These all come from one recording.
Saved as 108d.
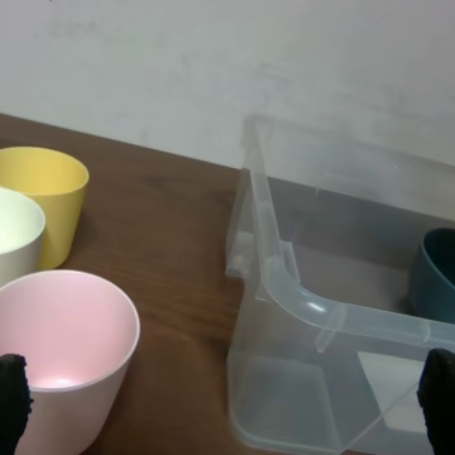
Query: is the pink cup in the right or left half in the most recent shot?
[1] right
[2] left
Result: [2] left
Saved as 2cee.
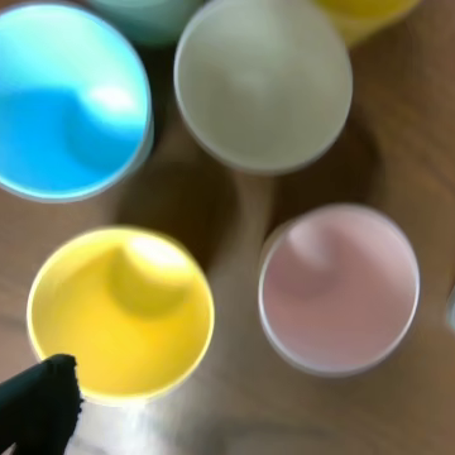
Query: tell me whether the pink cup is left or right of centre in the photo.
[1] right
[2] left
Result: [1] right
